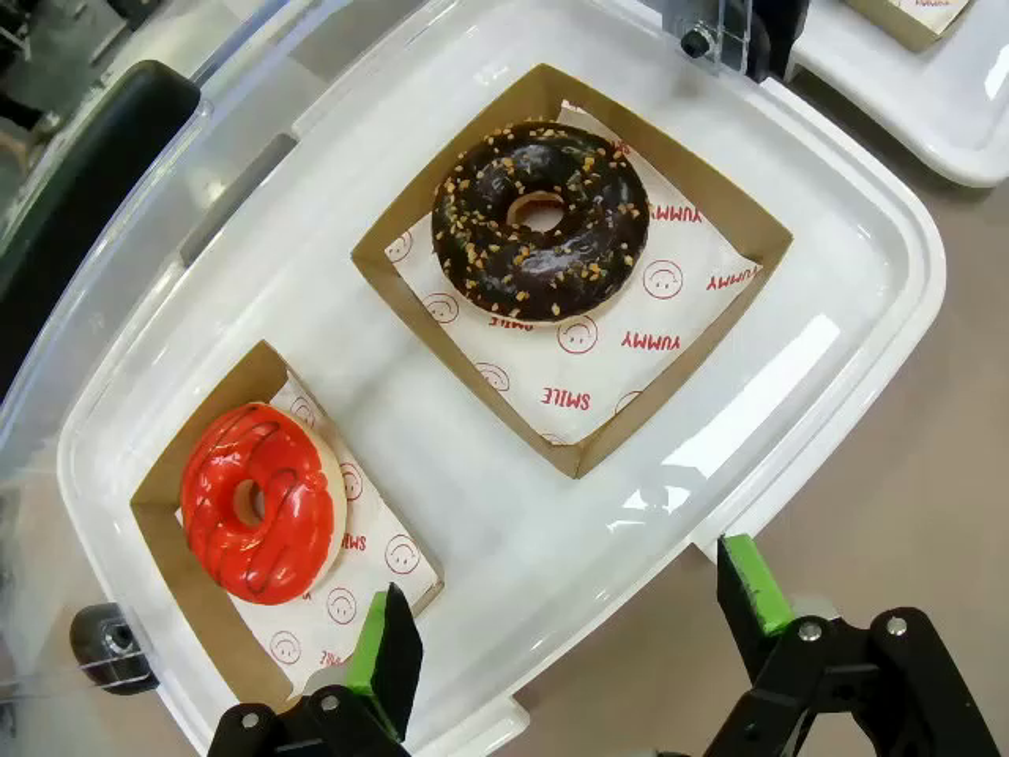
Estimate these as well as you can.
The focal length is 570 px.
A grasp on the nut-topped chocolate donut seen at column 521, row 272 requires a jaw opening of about 9 cm.
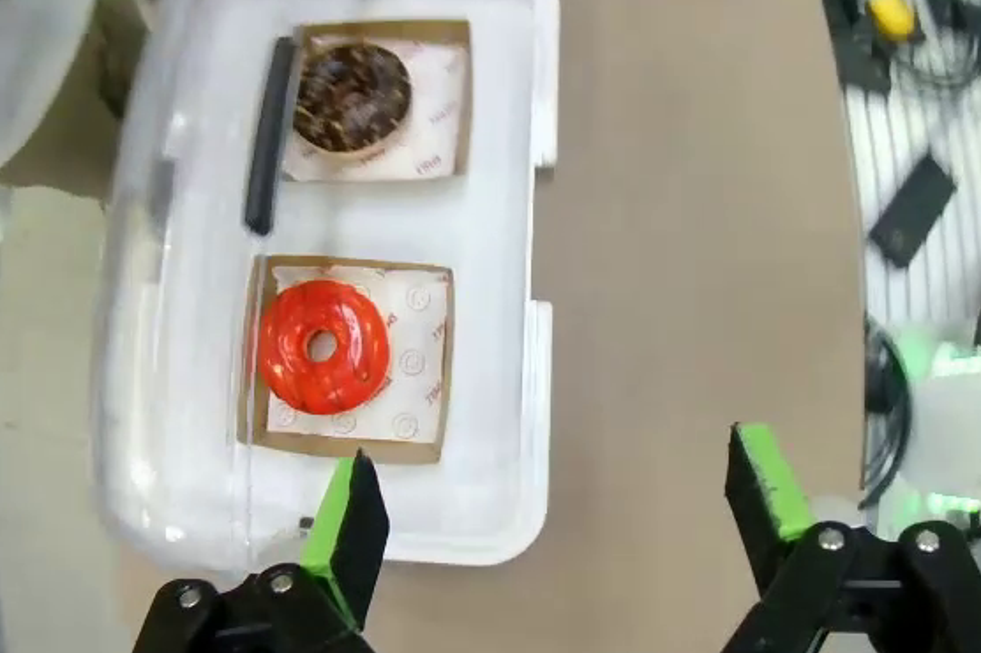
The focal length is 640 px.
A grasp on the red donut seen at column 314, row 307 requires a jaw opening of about 9 cm.
